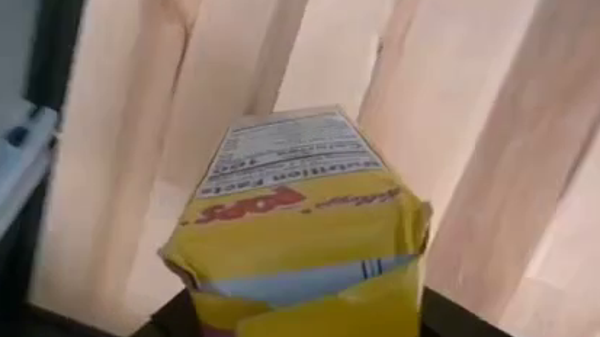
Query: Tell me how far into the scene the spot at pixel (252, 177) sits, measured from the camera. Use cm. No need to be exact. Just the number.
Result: 8
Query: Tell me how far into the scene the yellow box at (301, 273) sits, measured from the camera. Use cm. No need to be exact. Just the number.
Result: 6
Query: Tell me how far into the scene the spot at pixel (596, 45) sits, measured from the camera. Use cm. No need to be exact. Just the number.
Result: 21
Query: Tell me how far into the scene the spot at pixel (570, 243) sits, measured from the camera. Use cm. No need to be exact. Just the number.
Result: 22
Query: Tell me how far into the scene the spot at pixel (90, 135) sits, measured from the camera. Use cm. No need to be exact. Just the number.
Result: 22
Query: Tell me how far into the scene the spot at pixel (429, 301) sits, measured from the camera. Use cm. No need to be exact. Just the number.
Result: 8
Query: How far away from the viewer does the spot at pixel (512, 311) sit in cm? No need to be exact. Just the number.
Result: 23
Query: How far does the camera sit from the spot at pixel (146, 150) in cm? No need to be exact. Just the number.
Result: 22
